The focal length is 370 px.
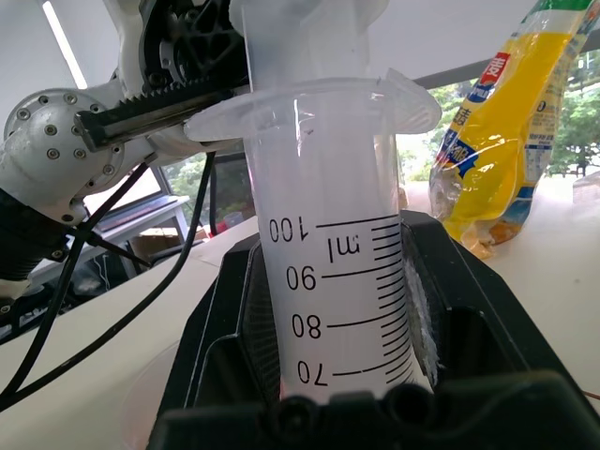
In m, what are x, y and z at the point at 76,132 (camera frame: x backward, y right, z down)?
(-0.187, -0.112, -0.047)

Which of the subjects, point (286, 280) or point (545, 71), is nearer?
point (286, 280)

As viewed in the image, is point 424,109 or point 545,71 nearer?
point 424,109

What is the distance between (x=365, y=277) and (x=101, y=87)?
18.8 cm

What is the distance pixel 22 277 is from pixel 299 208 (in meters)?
0.219

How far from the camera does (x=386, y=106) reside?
7.6cm

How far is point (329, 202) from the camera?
0.073 meters

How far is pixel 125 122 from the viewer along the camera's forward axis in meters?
0.108

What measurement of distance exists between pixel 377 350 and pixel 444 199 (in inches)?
13.41

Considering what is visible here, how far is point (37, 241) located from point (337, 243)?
0.205m

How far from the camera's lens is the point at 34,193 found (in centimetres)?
19.0

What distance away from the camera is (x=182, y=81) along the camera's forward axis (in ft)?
0.422

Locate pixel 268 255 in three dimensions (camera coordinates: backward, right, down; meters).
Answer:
(-0.080, -0.006, 0.007)

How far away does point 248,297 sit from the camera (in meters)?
0.069

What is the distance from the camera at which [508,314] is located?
6.3cm

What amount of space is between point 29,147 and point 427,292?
19.9 centimetres

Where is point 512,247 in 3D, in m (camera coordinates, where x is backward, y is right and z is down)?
(-0.406, 0.240, 0.026)

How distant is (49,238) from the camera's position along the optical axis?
212mm

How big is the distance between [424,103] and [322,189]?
29mm

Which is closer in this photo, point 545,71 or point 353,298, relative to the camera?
point 353,298

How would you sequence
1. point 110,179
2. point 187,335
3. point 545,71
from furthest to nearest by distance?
point 545,71
point 110,179
point 187,335

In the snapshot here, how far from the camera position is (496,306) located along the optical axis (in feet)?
0.206

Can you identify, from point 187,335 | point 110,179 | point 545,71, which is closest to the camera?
point 187,335
